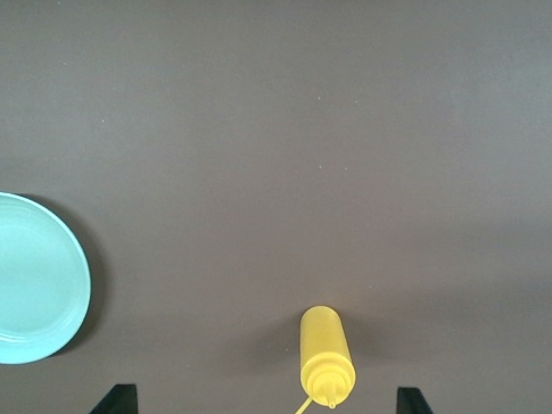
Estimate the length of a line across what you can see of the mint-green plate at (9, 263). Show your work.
Physical size ≈ 19.6 cm
Edge pixels: (11, 195), (11, 363)
Size in pixels = 363 − 195 = 168 px
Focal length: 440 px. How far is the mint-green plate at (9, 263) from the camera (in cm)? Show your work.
Depth = focal length × physical size / size in pixels = 440 × 19.6 / 168 = 51.3 cm
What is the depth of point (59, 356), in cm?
52.9
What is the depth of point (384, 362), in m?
0.53
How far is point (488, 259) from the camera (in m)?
0.50
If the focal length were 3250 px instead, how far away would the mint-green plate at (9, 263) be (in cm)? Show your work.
Depth = focal length × physical size / size in pixels = 3250 × 19.6 / 168 = 379.2 cm
